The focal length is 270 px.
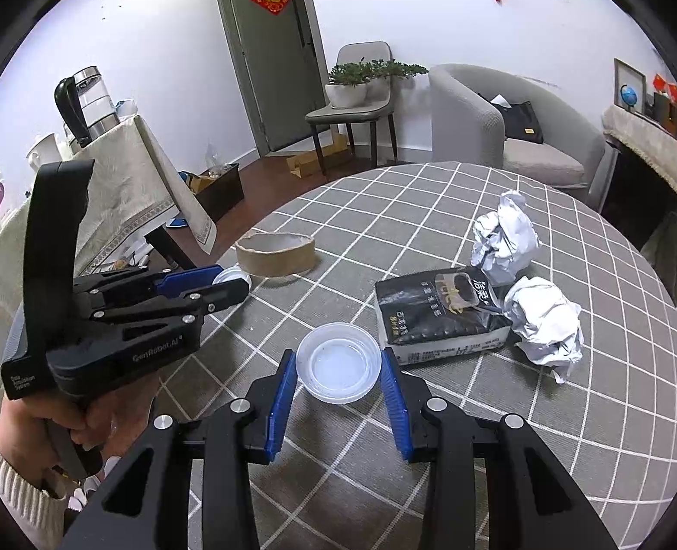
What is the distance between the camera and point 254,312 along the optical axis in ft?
0.599

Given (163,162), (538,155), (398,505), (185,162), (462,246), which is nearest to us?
(398,505)

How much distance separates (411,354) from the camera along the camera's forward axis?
128mm

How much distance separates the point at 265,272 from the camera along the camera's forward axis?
0.630 feet

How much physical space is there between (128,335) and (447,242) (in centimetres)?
22.3

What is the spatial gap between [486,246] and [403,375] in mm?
102

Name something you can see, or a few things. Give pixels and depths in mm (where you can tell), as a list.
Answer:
- clear plastic lid [339,368]
- kettle [83,107]
- black food packet [443,316]: 130 mm

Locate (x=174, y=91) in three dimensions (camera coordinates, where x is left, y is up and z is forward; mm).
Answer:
(1159, 1322, 1283)

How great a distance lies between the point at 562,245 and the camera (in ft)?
0.591

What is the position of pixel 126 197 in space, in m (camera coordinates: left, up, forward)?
(0.489, 0.185, 0.450)

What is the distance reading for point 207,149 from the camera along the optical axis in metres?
1.330

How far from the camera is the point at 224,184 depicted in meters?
1.399

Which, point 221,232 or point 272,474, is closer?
point 272,474

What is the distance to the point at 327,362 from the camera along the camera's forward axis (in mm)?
121

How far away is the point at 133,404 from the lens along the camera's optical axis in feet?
2.132

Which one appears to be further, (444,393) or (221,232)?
(221,232)

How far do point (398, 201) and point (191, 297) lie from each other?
0.209m

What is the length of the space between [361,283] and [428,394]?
10.9 cm
